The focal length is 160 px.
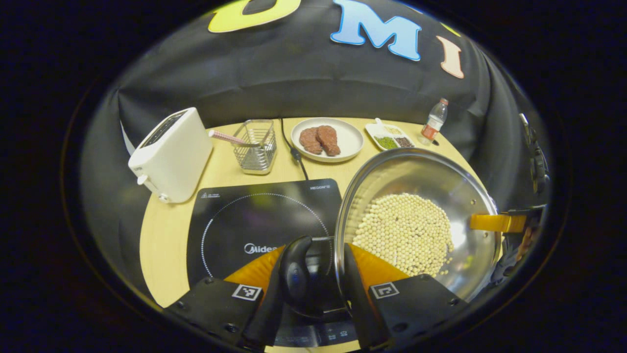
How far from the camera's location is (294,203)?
0.899 ft

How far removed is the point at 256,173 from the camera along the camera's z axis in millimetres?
369

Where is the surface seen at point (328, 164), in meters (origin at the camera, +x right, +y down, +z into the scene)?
(0.043, -0.044, 0.417)

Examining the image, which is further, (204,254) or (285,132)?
(285,132)

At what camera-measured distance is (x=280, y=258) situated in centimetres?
11.5

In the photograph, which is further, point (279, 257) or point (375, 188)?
point (375, 188)

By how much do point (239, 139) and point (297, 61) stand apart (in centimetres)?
35.3

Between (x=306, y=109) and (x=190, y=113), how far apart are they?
402 mm

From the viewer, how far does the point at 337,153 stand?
428 mm

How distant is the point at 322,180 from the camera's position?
0.32 m

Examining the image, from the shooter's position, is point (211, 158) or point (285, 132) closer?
point (211, 158)

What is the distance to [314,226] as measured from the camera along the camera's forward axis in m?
0.25

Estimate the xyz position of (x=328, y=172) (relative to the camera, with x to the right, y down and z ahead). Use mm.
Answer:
(40, -20, 399)

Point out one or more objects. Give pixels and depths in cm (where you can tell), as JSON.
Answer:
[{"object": "wire basket", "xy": [254, 147]}, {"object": "steel pot", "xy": [416, 164], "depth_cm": 21.1}, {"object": "black induction cooktop", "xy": [254, 215], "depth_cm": 24.8}, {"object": "water bottle", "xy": [433, 122]}, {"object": "white toaster", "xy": [171, 154]}]

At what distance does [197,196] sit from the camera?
0.25 meters

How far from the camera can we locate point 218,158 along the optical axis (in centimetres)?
40.2

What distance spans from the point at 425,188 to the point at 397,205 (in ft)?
0.23

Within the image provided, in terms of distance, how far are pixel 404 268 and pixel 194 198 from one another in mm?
449
